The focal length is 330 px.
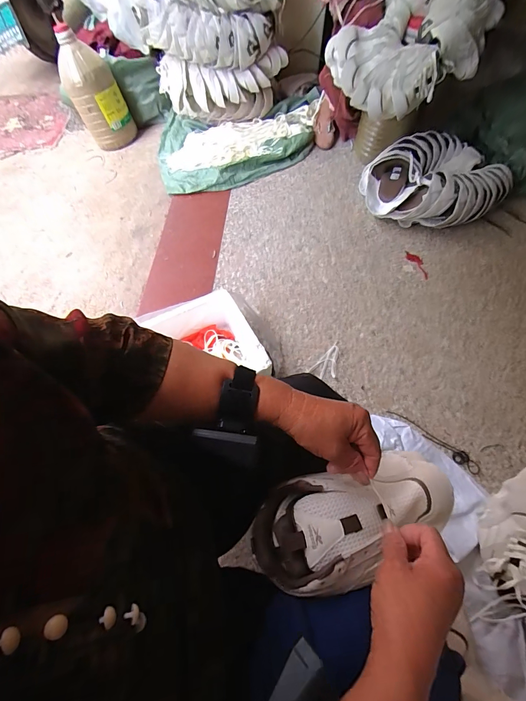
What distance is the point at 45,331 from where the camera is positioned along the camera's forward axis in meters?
0.25

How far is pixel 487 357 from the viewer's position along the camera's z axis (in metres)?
0.94

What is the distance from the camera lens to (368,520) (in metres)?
0.35

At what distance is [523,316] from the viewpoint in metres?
1.00

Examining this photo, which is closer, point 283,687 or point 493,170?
point 283,687

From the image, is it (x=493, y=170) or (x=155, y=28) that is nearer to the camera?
(x=493, y=170)

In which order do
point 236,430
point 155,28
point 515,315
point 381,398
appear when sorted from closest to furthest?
1. point 236,430
2. point 381,398
3. point 515,315
4. point 155,28

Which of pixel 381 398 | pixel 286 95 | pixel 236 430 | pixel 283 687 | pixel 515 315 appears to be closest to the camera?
pixel 283 687

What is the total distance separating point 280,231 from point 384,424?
0.73m

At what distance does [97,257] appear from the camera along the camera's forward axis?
3.977 ft

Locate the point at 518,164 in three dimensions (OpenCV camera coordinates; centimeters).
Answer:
(85.4, -62.3, 111.8)

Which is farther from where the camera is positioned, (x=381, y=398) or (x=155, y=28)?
(x=155, y=28)

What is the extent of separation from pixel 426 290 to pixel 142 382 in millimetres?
987

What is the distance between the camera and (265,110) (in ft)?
4.38

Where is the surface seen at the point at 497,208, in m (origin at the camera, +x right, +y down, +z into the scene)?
(0.836, -0.507, 1.192)

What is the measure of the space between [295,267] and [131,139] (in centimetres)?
109.1

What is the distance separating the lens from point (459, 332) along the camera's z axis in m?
0.98

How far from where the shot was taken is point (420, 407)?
2.888ft

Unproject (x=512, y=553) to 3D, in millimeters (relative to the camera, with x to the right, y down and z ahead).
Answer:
(479, 391, 649)

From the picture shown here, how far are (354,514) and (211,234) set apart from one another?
3.353ft

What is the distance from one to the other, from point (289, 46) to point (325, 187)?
0.55 metres

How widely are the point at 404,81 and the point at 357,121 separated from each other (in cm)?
36.6

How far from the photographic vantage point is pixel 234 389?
33.0cm
